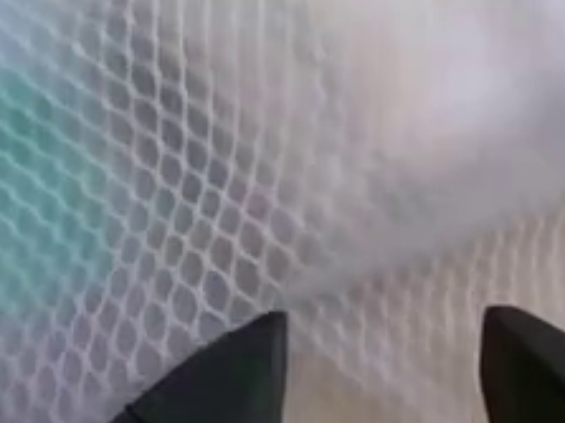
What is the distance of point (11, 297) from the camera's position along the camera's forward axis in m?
0.15

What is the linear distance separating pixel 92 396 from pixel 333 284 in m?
0.05

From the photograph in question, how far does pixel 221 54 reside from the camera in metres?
0.15

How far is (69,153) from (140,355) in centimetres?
3.9

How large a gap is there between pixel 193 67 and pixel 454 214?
5.4cm

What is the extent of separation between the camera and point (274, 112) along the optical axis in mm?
148

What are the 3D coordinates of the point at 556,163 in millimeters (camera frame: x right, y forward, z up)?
(50, 146, 9)

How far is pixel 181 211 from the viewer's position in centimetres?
14.9

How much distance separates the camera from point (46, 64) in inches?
6.06

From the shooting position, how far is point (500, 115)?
14.5cm

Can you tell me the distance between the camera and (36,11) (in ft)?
0.51

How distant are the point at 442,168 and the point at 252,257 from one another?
1.46 inches

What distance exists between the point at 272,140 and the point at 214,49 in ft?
0.07

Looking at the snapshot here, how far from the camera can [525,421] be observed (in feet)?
0.29

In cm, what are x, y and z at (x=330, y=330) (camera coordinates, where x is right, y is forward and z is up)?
(0.9, 14.7, -2.1)

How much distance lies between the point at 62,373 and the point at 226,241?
1.45 inches

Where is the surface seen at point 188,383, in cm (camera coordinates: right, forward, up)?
(-0.9, 8.0, -1.7)

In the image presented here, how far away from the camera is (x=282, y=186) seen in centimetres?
14.6
